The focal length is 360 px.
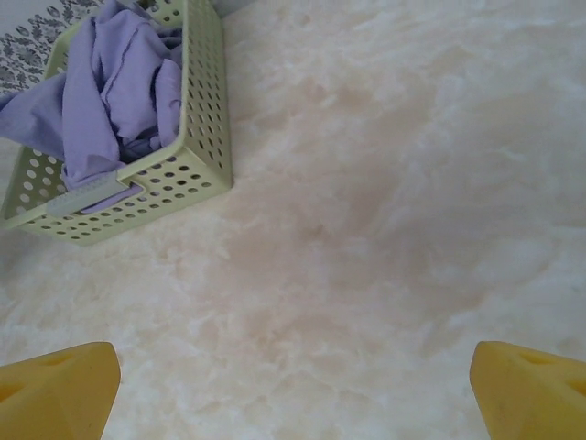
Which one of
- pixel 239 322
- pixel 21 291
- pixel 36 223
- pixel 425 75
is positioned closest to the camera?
pixel 239 322

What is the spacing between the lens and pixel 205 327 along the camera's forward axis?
287 millimetres

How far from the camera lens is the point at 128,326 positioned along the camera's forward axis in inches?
12.60

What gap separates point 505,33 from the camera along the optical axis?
284 mm

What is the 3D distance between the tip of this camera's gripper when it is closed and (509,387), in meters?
0.05

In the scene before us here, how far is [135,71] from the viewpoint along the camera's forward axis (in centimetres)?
29.5

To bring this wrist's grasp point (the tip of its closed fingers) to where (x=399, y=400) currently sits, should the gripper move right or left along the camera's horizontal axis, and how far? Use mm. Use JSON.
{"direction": "right", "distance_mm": 62}

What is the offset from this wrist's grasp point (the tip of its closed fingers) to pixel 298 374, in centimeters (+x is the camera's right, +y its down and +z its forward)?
(0.3, 6.6, 14.8)

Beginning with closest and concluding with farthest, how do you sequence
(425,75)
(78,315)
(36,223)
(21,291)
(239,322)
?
(239,322) → (425,75) → (36,223) → (78,315) → (21,291)

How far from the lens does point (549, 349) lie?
7.53 inches

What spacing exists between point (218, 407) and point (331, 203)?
0.562 ft

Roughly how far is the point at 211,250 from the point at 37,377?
0.808 feet

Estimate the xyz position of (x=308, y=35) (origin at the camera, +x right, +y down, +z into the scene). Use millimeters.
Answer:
(16, -202, 384)

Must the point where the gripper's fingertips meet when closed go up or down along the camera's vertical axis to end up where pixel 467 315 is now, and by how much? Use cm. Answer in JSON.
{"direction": "down", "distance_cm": 2.0}

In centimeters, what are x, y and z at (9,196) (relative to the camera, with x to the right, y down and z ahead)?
(-27.2, -2.6, 34.1)

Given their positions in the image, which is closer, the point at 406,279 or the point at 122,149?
the point at 406,279

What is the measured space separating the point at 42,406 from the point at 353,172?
253 millimetres

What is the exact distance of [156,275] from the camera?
33.2 centimetres

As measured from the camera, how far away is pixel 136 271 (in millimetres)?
344

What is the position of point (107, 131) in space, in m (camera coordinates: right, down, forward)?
(-0.162, -0.081, 0.313)

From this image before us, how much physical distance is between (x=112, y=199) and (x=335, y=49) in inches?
10.02

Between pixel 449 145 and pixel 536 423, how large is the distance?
22.6 cm

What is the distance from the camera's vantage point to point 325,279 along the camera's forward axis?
261mm

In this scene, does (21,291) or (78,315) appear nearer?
(78,315)

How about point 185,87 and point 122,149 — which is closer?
point 185,87

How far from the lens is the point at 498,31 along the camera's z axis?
11.30 inches

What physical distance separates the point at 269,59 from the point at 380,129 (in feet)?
0.57
